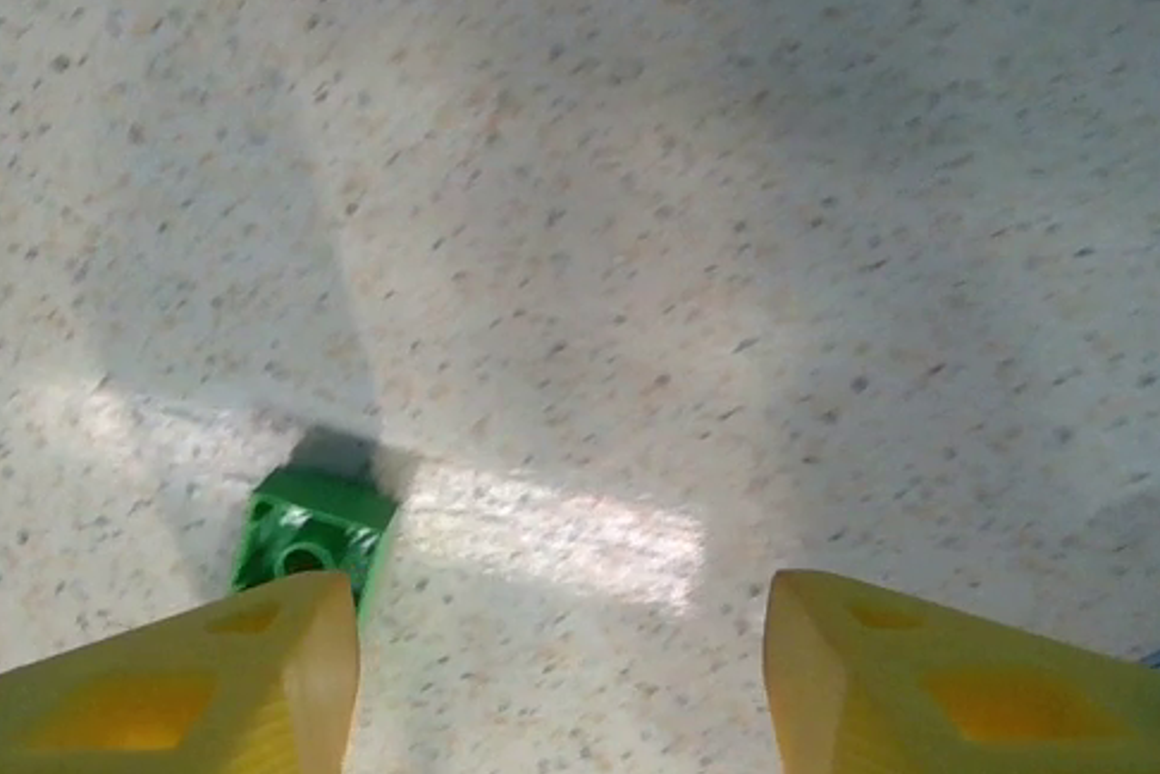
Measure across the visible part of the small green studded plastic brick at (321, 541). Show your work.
Physical size: about 3.0 cm
Edge pixels: (247, 523), (377, 556)
Apparent size = sqrt((377 - 247)^2 + (556 - 523)^2) = 134 px
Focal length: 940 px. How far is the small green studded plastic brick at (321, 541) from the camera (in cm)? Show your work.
Distance from the camera = focal length * physical size / apparent size = 940 * 3.0 / 134 = 21.0 cm
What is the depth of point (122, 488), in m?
0.235
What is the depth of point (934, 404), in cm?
22.2
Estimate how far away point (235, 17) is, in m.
0.216
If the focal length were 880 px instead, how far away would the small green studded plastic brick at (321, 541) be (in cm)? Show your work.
Distance from the camera = focal length * physical size / apparent size = 880 * 3.0 / 134 = 19.7 cm
